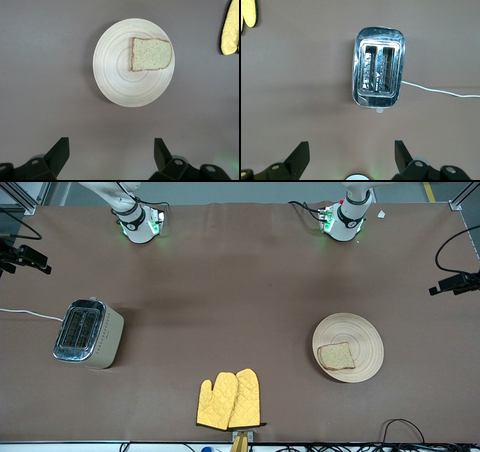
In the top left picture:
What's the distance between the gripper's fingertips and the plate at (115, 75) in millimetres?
380 mm
